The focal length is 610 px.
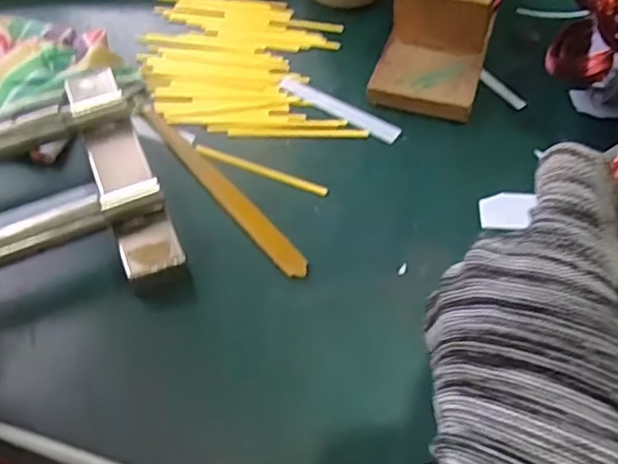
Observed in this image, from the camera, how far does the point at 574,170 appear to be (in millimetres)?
186

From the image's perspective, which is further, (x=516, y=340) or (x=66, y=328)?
(x=66, y=328)

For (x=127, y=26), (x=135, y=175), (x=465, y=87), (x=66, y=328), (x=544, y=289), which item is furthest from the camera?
(x=127, y=26)

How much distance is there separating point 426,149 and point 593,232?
0.30 m

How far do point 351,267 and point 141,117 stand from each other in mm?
216

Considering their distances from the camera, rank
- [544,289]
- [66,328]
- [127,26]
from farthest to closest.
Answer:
[127,26]
[66,328]
[544,289]

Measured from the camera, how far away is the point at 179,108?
0.49 m

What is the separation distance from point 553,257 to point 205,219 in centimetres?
29.4

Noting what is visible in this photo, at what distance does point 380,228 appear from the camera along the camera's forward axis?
41.7 cm

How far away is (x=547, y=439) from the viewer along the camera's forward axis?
0.16 metres

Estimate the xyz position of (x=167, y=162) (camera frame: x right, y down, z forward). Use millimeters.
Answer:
(-106, -52, 458)

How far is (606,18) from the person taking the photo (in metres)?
0.39

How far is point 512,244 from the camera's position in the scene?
0.590 ft

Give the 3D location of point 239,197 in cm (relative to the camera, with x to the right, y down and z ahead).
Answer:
(-5.0, -2.5, 43.8)

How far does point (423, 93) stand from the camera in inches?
18.55

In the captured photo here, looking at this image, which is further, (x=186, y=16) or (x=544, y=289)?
(x=186, y=16)

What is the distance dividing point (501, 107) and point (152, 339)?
0.32 metres

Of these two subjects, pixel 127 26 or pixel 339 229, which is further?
pixel 127 26

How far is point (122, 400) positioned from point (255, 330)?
0.09 meters

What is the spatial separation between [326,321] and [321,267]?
0.126 feet

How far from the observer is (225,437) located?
35.3 centimetres

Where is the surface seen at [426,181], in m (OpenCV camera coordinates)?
(0.085, -0.037, 0.442)

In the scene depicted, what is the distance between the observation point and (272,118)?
0.49 m
